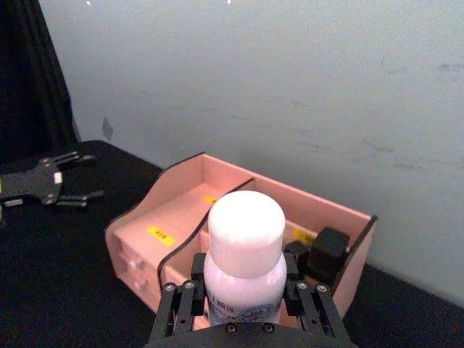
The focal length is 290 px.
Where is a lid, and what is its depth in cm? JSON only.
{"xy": [247, 220], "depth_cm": 11.8}
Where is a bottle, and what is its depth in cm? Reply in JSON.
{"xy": [245, 266], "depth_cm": 11.9}
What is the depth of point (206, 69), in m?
0.516
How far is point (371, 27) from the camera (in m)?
0.331
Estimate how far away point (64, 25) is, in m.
0.784
